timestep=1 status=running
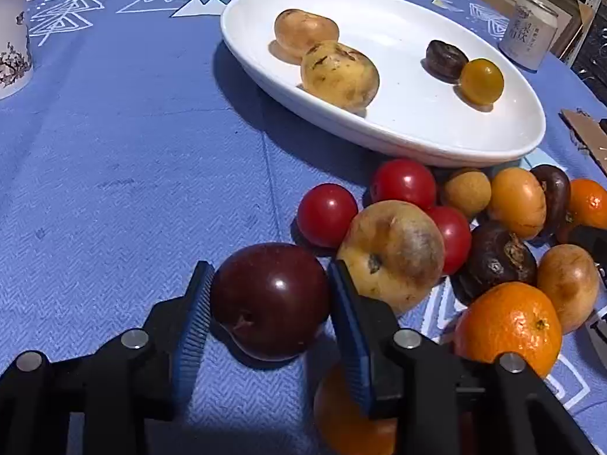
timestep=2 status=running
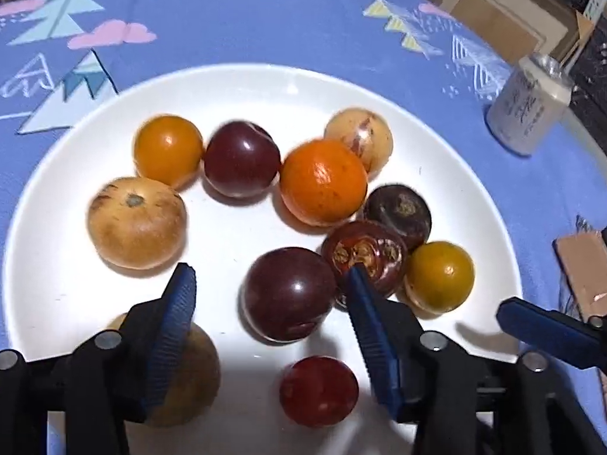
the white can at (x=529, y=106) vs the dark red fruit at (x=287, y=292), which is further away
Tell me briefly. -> The white can sits farther back.
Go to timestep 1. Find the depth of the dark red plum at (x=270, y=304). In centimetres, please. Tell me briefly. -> Its depth is about 10.2 cm.
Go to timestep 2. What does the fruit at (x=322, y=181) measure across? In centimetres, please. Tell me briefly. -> It's about 4.4 cm across.
